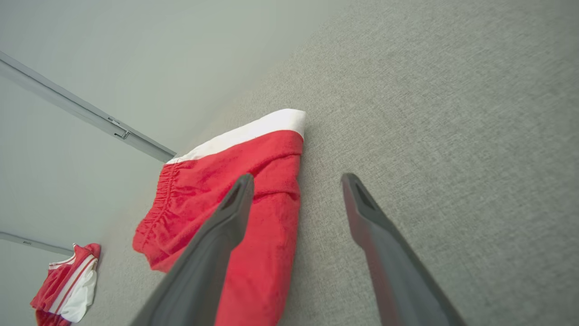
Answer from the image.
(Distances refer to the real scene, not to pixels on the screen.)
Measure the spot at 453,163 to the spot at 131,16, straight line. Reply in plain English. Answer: It's about 0.70 m.
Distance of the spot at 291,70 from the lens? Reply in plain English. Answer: 0.30 m from the camera.
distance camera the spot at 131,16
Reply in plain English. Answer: Estimated at 0.51 m.
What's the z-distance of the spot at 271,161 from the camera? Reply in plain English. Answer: 0.17 m from the camera.
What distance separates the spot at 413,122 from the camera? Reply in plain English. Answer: 0.15 m, roughly.
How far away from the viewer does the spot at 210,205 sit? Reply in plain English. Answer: That's 0.18 m.
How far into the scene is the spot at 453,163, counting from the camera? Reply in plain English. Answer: 0.12 m or so.
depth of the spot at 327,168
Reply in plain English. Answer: About 0.17 m from the camera.
